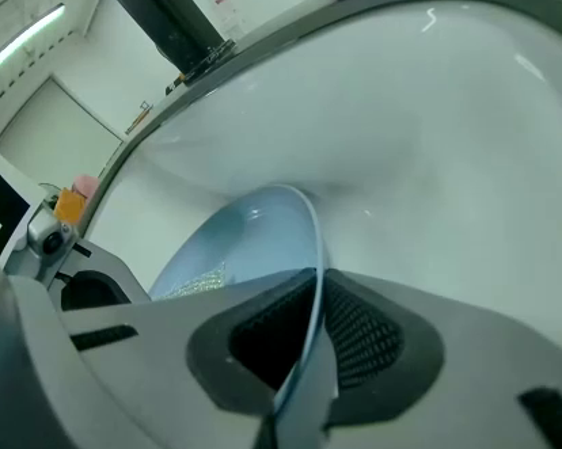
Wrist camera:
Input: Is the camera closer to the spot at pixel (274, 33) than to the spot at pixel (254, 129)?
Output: yes
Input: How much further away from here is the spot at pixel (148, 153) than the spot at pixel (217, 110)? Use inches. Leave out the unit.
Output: 4.1
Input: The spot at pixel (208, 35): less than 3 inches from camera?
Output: no
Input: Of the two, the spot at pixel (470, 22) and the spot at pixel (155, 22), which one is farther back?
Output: spot at pixel (155, 22)
